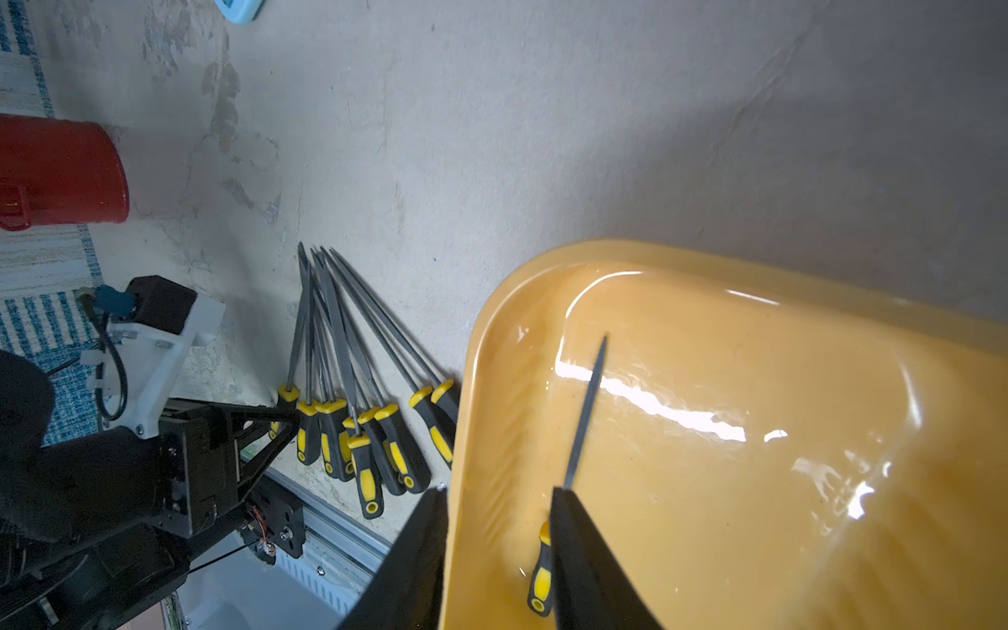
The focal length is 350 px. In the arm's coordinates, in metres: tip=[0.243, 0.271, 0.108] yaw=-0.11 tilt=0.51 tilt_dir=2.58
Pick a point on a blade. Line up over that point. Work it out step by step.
Blade: at (600, 359)
Where the gripper would land: (585, 377)
Gap right in the image: about 0.007 m
Gap up in the image: about 0.011 m
Image right, in the arm's axes = (cos(yaw), sin(yaw)) = (cos(-0.11), sin(-0.11)) = (0.994, -0.110)
Image up, in the arm's axes = (-sin(yaw), cos(yaw)) = (0.110, 0.994)
Move = gap right * image right + gap up * image up = 0.007 * (0.994, -0.110) + 0.011 * (0.110, 0.994) = (0.008, 0.010) m
Goal = tip + move = (0.243, 0.271) + (0.008, 0.010) = (0.251, 0.281) m
Distance to move = sqrt(0.008^2 + 0.010^2) = 0.013 m
Lined up before the move (within 0.02 m)? 0.013 < 0.02, so yes
